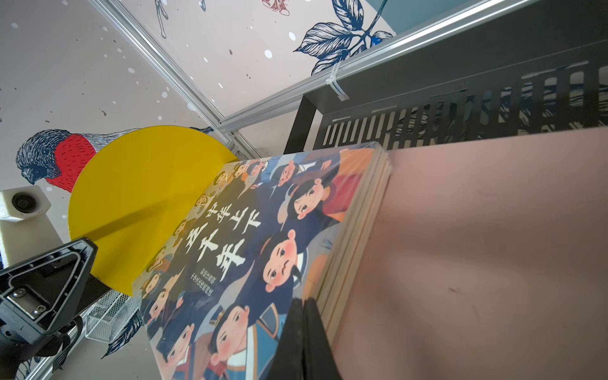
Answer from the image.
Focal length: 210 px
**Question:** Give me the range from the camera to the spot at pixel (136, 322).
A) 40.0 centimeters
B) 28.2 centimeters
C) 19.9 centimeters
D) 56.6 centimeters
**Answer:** D

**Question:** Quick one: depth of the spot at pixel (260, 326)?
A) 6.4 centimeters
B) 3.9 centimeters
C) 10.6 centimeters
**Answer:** C

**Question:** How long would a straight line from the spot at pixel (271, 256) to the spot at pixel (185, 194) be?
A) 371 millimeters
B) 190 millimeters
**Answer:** B

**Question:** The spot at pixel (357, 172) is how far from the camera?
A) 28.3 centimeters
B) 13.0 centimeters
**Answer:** B

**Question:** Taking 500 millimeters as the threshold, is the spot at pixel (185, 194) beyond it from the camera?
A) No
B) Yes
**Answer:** A

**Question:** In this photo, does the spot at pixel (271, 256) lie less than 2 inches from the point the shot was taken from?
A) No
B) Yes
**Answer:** A

